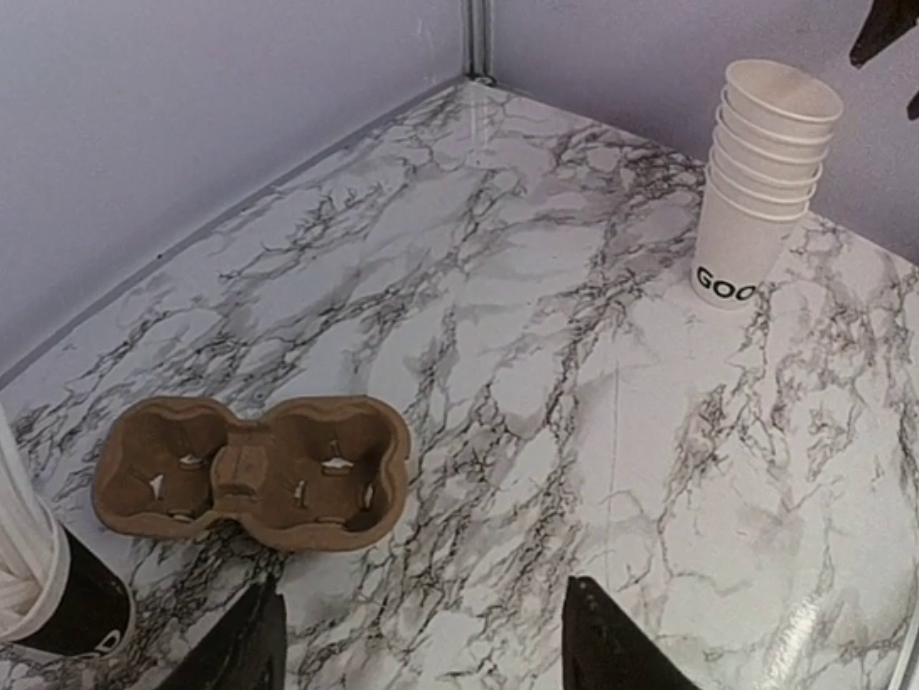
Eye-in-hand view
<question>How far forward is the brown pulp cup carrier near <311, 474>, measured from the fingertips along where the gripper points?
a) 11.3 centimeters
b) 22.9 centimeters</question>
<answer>b)</answer>
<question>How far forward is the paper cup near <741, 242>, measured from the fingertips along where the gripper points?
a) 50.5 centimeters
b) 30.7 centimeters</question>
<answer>b)</answer>
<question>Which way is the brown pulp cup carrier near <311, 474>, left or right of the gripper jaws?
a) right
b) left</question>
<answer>b)</answer>
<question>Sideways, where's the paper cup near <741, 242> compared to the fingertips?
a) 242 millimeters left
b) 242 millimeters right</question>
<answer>b)</answer>
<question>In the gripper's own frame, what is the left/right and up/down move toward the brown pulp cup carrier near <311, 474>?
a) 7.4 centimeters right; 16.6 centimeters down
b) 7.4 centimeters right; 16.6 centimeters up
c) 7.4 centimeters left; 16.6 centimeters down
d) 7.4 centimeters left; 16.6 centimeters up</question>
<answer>c)</answer>
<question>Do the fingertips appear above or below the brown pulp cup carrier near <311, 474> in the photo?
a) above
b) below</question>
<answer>b)</answer>
